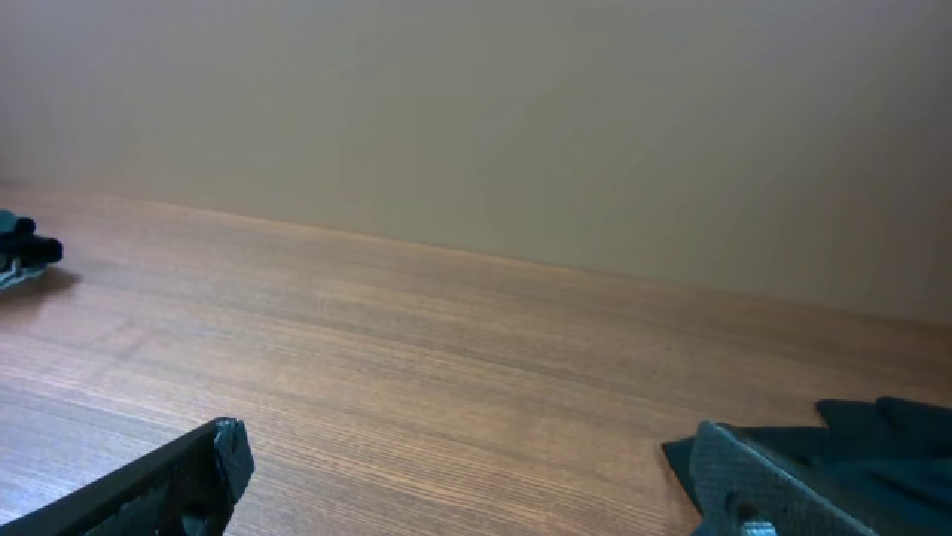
> In gripper-forward terms, how far away is the cloth located at column 881, row 448 from the tips, in millimetres? Tell me briefly.
Around 190 millimetres forward.
> vertical gripper-frame offset to the cloth located at column 881, row 448, in millimetres? Tell me briefly.
Should be 192 millimetres down.
> How far apart sideways are the gripper tips and the cloth located at column 881, row 448, and in what direction, in millimetres? Tell me briefly.
Probably 295 millimetres right.
